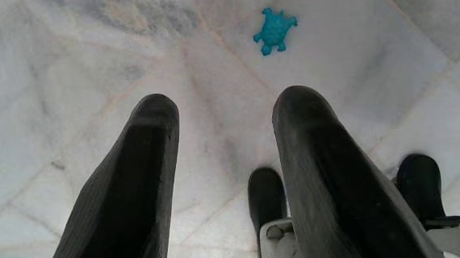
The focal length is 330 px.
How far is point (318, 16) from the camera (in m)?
0.647
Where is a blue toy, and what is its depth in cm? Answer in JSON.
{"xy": [273, 31], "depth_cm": 65.2}
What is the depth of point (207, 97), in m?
0.662
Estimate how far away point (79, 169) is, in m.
0.687
